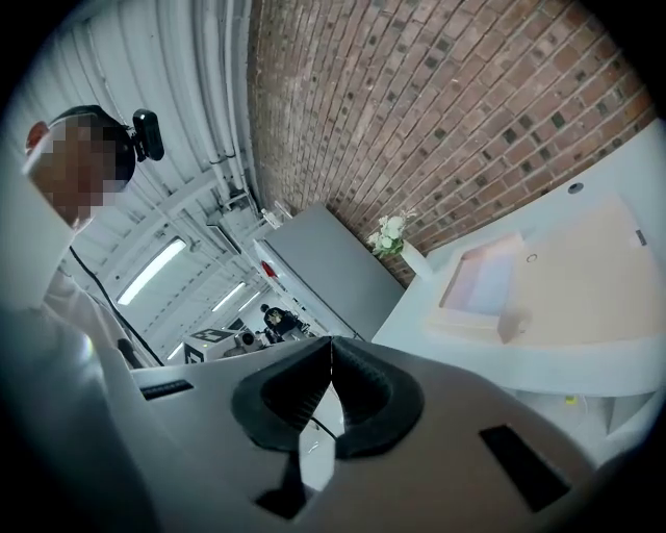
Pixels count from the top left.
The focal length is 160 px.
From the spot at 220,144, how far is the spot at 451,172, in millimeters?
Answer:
about 1762 mm
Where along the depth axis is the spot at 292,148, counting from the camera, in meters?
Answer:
about 0.999 m
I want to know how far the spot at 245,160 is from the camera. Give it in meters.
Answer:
about 1.610 m
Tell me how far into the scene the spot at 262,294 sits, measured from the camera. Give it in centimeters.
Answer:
about 422.4 cm
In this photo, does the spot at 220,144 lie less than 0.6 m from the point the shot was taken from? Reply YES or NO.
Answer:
NO
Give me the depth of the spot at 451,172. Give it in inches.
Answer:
about 19.5 in
